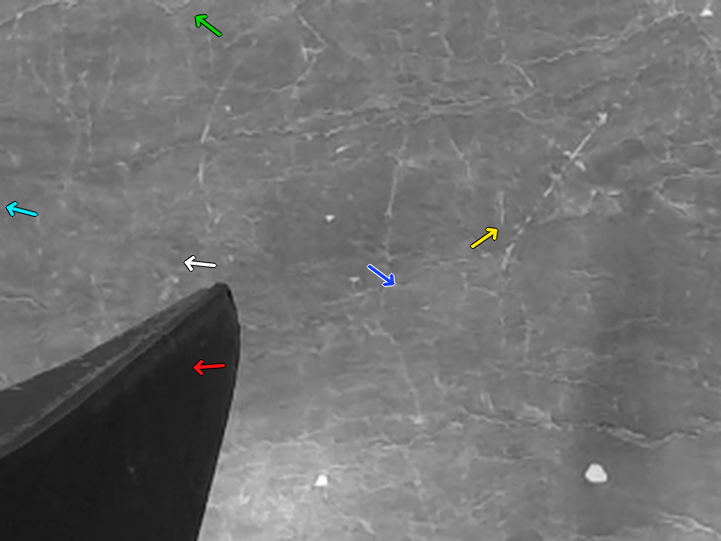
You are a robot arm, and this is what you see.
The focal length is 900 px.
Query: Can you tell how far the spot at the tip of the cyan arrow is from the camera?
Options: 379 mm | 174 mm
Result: 379 mm
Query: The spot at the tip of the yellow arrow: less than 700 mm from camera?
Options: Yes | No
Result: Yes
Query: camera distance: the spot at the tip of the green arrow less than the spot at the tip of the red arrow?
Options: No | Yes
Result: No
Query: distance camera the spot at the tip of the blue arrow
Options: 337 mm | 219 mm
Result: 337 mm
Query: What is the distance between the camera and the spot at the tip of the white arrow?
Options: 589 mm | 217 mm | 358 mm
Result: 358 mm
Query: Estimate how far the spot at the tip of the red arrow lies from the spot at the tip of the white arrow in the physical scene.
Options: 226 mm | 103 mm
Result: 226 mm
